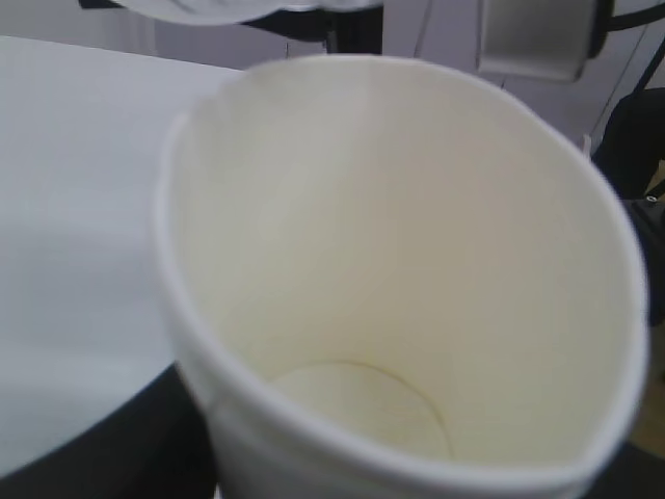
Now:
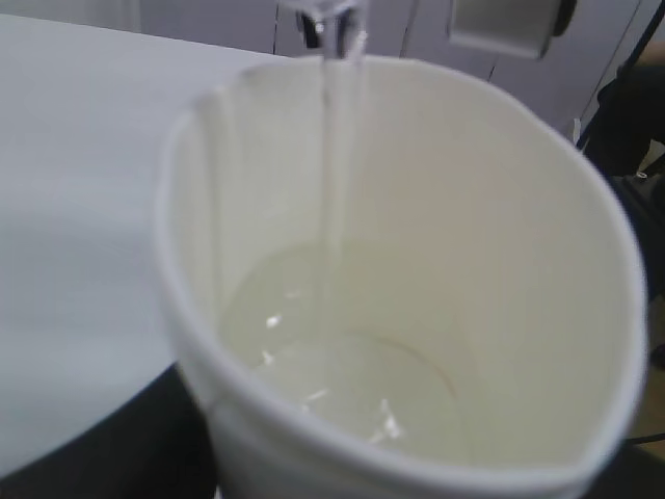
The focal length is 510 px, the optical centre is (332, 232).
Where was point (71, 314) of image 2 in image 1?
[89, 335]
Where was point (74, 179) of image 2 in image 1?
[93, 201]
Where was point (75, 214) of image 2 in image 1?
[93, 236]
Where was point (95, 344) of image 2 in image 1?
[112, 365]
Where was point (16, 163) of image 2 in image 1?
[37, 185]
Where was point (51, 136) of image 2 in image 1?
[71, 159]
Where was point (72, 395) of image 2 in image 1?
[90, 416]
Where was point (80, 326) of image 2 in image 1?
[98, 347]
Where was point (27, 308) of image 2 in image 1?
[47, 328]
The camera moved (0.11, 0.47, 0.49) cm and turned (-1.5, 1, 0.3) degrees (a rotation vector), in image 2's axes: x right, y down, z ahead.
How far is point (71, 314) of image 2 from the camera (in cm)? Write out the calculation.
Same point in image 1: (89, 335)
Lens distortion: small
Without the rotation = (89, 335) rotated by (1.5, -1, -0.3) degrees = (80, 323)
Parallax in x = 80 - 71 = 9 px, too small to triangulate
Estimated depth ~ 21.5 cm
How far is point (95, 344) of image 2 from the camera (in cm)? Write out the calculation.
Same point in image 1: (112, 365)
Lens distortion: small
Without the rotation = (112, 365) rotated by (1.5, -1, -0.3) degrees = (104, 353)
Parallax in x = 104 - 95 = 9 px, too small to triangulate
Estimated depth ~ 20.6 cm
